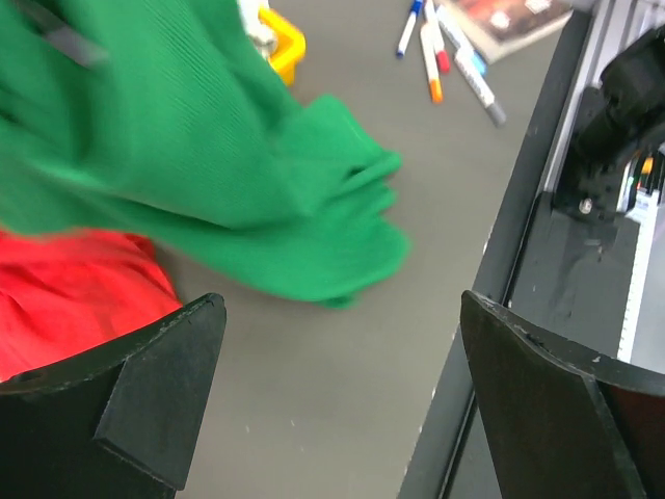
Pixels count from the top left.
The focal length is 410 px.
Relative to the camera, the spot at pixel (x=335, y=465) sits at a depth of 0.36 m.
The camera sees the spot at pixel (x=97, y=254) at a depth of 0.33 m.
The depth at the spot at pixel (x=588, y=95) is 0.52 m.
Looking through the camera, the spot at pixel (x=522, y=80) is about 0.53 m away.
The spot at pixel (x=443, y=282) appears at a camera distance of 0.42 m.
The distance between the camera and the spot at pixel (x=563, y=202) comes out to 0.46 m.
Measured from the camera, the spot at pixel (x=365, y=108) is 0.50 m away.
